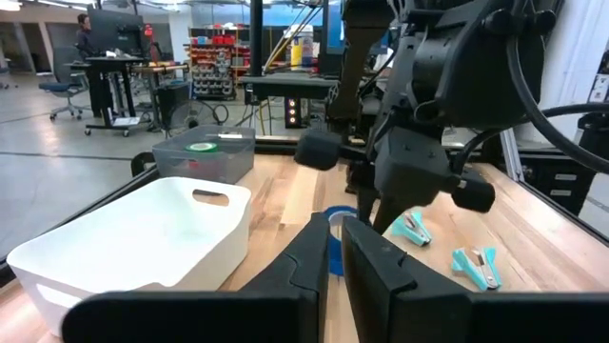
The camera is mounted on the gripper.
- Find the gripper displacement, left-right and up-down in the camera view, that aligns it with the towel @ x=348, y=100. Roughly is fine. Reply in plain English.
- I don't see the towel anywhere in the frame.
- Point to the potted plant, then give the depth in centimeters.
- There isn't a potted plant in this view.
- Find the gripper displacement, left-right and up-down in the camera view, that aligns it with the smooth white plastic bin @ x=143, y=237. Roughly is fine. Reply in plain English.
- 21 cm to the left and 14 cm down should do it.
